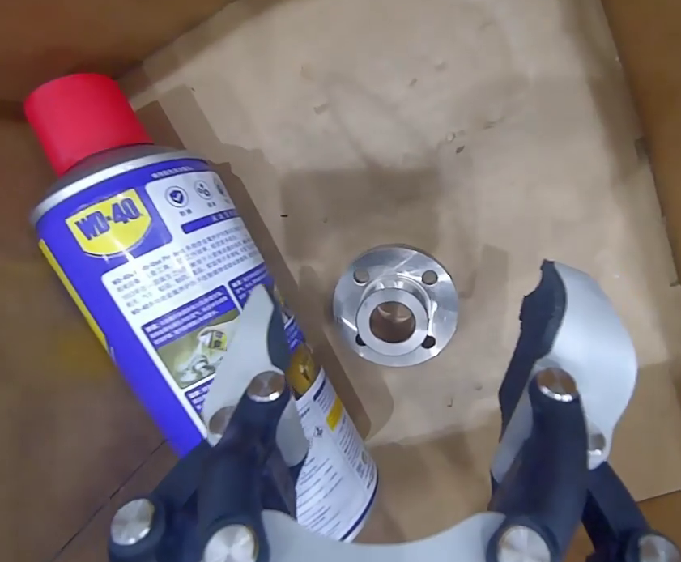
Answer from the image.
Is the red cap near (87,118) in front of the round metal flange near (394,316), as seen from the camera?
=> Yes.
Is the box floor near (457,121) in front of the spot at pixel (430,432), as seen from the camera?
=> Yes.
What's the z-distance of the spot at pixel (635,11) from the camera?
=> 10.9 cm.
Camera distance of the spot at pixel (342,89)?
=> 15.6 cm.
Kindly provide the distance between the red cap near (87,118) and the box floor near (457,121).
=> 13.0 cm.
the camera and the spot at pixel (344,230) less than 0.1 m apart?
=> No.
